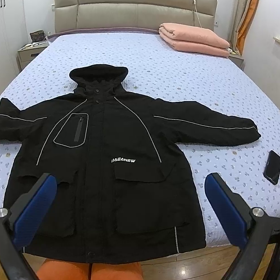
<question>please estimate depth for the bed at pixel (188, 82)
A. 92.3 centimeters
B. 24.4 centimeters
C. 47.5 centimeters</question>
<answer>A</answer>
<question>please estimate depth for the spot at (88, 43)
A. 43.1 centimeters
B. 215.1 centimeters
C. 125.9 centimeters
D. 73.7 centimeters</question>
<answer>C</answer>
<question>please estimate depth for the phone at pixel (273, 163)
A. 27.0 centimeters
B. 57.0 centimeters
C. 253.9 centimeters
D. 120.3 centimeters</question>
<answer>B</answer>
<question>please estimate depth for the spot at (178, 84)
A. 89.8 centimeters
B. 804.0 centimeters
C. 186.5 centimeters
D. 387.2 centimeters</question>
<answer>A</answer>
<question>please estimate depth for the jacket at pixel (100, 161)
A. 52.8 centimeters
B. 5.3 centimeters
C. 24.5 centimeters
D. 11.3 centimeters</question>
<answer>A</answer>
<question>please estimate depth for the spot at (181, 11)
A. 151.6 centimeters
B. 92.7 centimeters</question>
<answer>A</answer>
